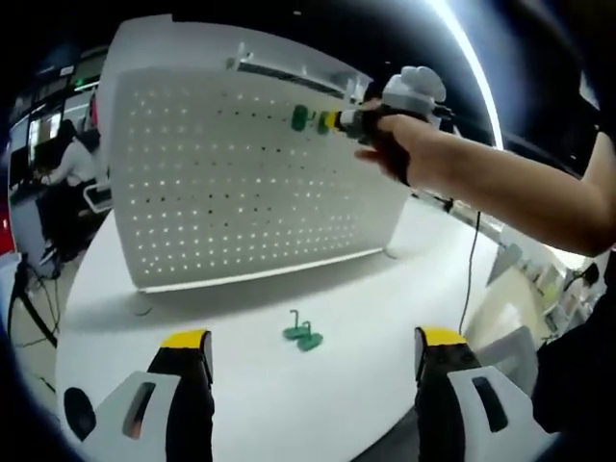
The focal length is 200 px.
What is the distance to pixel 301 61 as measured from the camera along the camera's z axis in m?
2.194

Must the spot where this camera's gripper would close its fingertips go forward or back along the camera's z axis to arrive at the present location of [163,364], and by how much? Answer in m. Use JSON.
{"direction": "back", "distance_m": 0.068}

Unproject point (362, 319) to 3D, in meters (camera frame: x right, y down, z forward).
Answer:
(0.101, 0.165, 0.374)

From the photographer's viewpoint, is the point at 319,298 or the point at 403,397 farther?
the point at 319,298

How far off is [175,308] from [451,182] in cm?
43.0

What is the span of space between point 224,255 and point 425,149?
34.9cm

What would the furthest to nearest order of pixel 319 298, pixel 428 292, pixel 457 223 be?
pixel 457 223
pixel 428 292
pixel 319 298

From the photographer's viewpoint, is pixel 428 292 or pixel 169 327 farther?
pixel 428 292

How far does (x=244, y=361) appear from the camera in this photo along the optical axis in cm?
24.7

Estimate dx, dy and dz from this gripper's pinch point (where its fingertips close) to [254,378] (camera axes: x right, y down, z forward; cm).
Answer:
(-7.6, 14.8, 10.2)

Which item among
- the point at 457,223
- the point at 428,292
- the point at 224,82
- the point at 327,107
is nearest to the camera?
the point at 224,82

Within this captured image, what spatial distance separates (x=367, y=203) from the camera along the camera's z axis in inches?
19.59

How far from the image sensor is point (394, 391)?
232mm

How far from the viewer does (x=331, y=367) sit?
26.8 cm

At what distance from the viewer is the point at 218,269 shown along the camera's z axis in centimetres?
35.8

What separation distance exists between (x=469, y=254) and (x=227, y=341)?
3.652ft

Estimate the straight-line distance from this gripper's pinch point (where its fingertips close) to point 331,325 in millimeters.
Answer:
251

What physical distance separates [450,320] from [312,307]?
35.5cm

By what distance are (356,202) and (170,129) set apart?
408 millimetres

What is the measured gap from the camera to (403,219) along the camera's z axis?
3.463 feet

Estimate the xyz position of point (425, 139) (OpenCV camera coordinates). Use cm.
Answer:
(11.0, -9.3, 15.9)

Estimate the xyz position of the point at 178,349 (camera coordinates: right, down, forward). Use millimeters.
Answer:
(-63, 54, 71)

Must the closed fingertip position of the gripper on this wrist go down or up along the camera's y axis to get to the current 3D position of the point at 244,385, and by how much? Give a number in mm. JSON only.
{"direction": "down", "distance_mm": 152}

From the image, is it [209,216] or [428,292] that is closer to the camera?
[209,216]

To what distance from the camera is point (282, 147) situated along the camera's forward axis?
1.015 feet

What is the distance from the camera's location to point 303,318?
350mm

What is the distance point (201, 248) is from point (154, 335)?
17.5 cm
